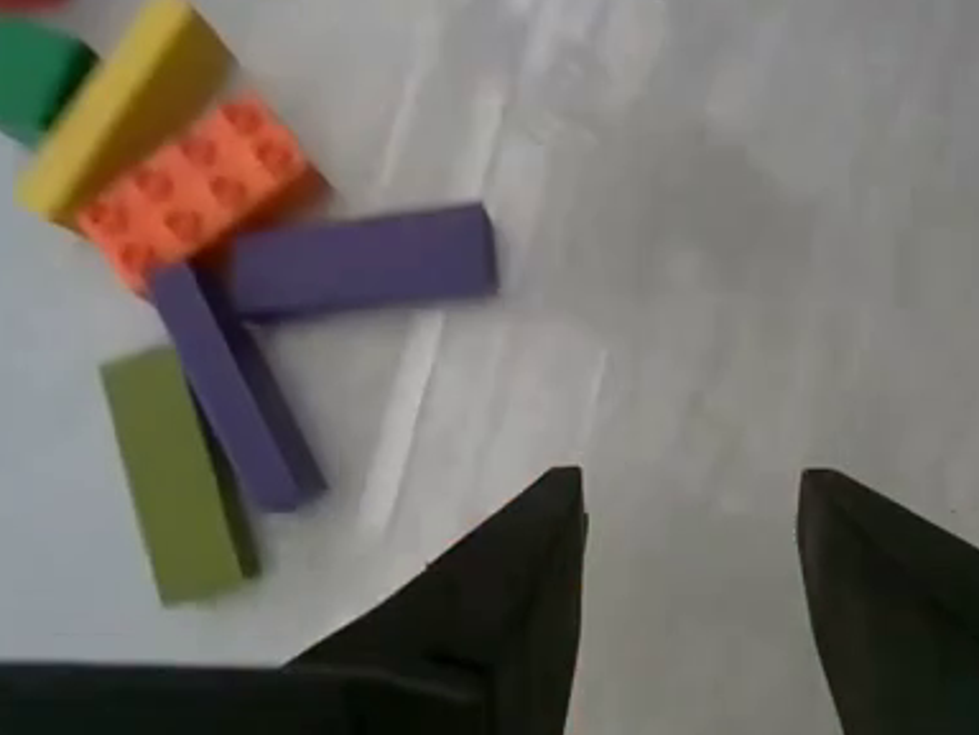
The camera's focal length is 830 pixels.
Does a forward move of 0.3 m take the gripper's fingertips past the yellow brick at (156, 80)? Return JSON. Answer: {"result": true}
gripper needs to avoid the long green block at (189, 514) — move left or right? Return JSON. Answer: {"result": "right"}
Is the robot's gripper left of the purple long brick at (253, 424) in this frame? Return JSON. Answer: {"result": false}
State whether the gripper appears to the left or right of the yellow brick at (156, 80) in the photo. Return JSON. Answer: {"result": "right"}
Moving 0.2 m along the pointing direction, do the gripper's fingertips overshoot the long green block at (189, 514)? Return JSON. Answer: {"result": true}
